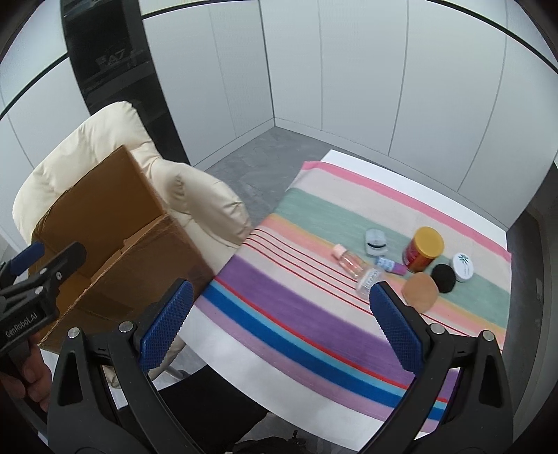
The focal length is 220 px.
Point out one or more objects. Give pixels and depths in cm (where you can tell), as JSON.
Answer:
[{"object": "small purple tube", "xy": [390, 265], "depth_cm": 30.8}, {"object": "yellow lid", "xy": [422, 249], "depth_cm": 27.1}, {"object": "cream padded chair", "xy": [195, 195], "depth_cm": 40.7}, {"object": "white table", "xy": [279, 390], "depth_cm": 22.5}, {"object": "tan disc", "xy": [420, 291], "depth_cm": 27.4}, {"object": "clear bottle", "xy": [368, 277]}]

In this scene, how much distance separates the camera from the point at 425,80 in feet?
2.158

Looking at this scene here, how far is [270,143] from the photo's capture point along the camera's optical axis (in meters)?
1.433

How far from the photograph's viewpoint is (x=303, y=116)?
1341 millimetres

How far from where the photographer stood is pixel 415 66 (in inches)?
25.32

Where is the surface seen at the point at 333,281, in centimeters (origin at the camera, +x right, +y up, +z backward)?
(8.4, -9.6, -32.1)

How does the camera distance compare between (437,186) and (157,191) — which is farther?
(437,186)

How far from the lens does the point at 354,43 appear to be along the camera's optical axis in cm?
75.4

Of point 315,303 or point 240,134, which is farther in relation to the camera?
point 240,134

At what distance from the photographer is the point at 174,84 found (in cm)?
83.8

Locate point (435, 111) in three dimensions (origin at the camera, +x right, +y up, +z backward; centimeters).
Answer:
(74.3, 51.8, -73.0)

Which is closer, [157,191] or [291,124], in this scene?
[157,191]

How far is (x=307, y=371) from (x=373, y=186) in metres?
0.386

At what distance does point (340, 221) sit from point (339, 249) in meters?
0.078

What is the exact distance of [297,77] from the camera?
113.2 cm

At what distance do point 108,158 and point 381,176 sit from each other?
59.9cm

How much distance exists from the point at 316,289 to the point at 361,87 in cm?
108.1

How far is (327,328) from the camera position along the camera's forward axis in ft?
0.905
